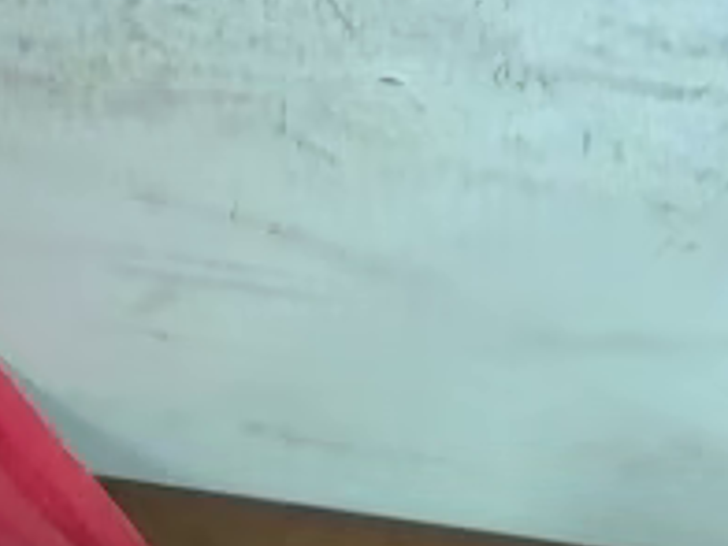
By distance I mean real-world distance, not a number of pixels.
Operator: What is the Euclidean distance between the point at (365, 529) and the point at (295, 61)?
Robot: They're about 13.2 cm apart.
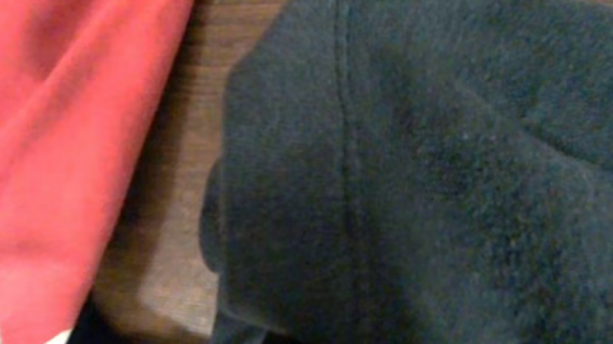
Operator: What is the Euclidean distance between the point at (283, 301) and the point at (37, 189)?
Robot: They're about 7.8 cm apart.
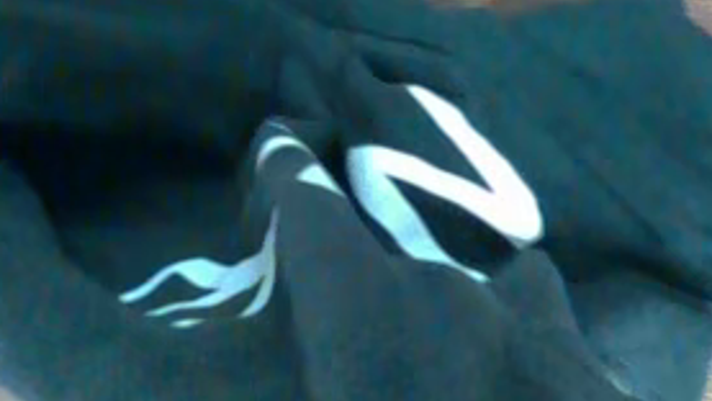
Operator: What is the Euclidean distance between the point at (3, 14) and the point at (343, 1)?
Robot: They're about 15.8 cm apart.
